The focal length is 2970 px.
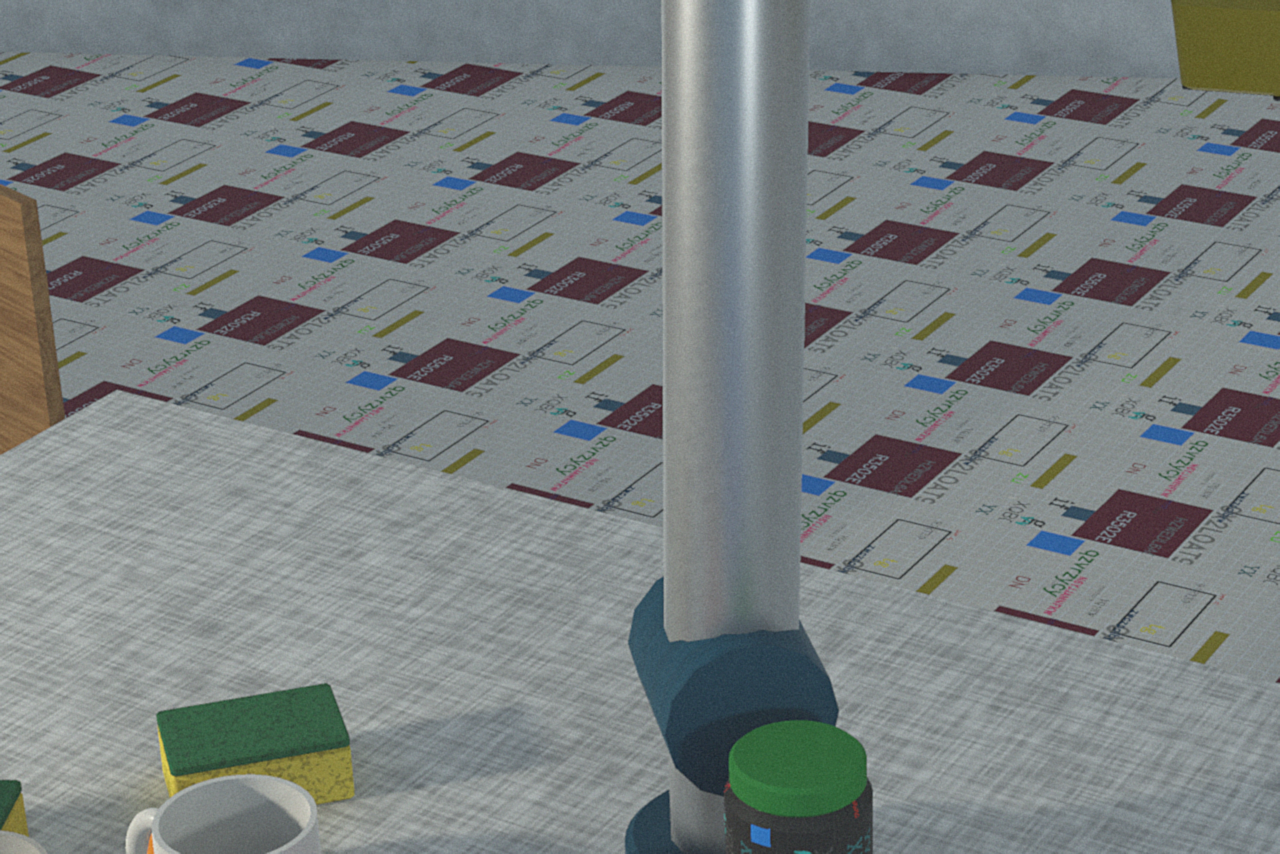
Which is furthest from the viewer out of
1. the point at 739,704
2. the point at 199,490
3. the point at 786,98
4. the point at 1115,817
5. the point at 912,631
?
the point at 199,490

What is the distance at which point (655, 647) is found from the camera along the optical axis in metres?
1.399

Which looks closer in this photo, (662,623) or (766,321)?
(766,321)

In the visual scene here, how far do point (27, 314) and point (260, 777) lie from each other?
3.059ft

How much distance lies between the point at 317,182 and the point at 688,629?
9.641ft

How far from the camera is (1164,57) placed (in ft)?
14.775

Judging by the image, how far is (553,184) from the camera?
13.769 ft

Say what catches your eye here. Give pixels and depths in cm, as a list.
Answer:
- sponge (261, 741): 153.4 cm

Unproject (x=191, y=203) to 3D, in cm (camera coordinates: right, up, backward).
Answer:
(-63.2, 31.5, -418.0)

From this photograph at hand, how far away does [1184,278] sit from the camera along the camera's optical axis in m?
3.806

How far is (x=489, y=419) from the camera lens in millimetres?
3495

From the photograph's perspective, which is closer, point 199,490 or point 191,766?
point 191,766

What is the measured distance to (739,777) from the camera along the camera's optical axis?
4.285 feet

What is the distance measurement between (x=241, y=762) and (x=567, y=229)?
8.384 feet

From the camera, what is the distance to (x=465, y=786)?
1.559 meters

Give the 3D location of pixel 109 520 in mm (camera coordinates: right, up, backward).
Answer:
(-332, -58, -1855)

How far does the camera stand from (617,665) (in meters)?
1.668

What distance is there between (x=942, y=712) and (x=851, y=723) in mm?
51
